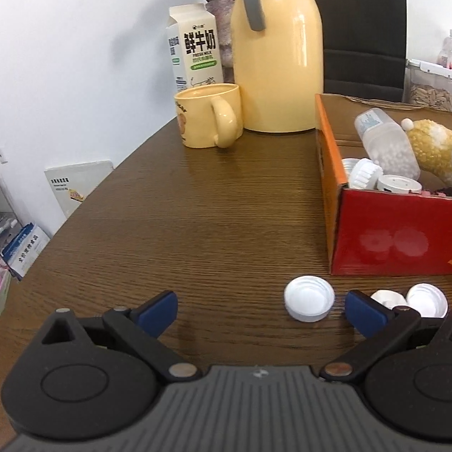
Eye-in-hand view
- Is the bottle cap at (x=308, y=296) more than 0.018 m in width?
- Yes
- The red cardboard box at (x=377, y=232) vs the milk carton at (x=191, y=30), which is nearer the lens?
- The red cardboard box
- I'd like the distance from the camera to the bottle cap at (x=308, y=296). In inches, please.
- 6.0 in
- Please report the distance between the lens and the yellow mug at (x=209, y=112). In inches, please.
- 12.5 in
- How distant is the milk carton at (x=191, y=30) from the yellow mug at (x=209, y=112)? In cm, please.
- 19.5 cm
